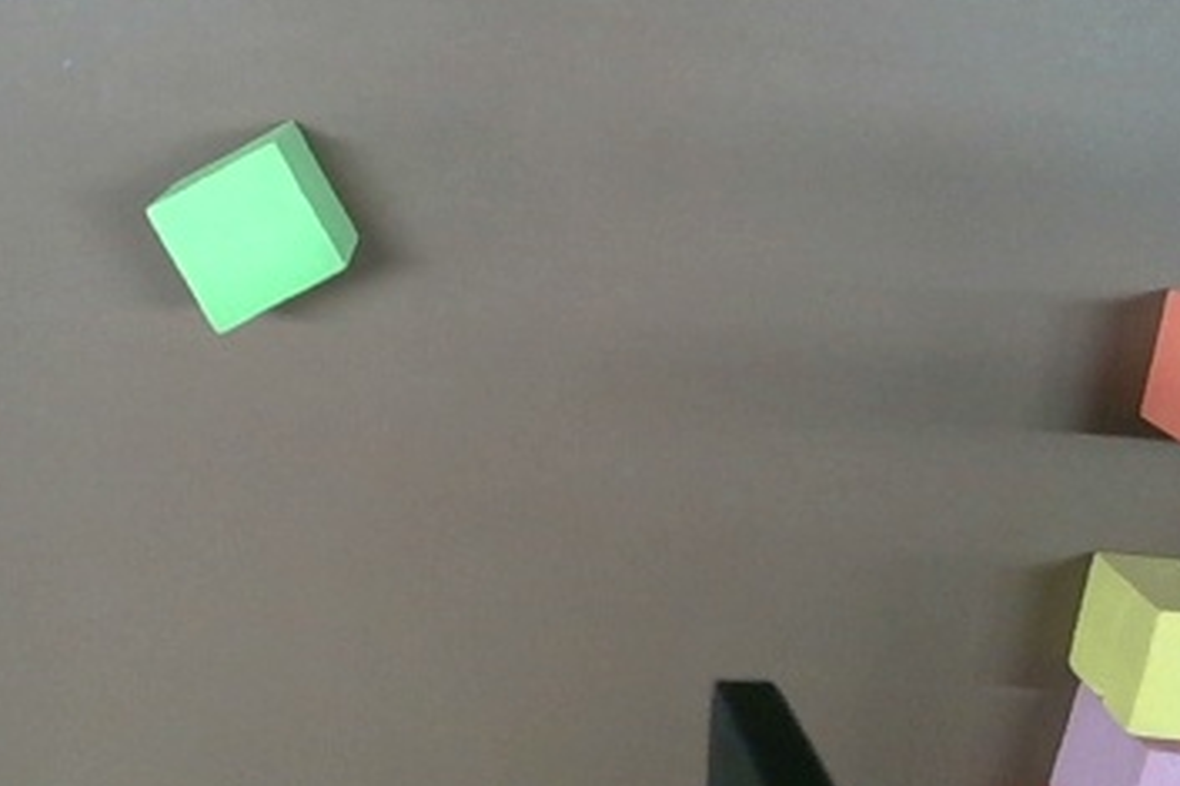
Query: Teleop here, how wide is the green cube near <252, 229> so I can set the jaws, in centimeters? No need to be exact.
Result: 7
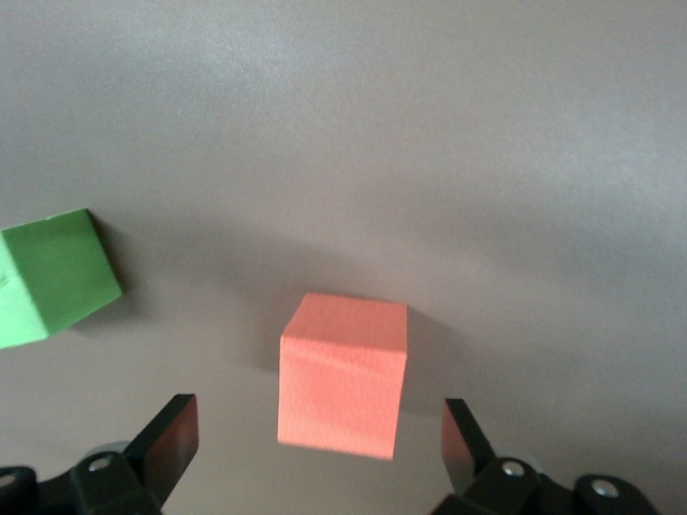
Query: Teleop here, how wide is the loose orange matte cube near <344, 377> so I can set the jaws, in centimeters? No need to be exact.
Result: 6
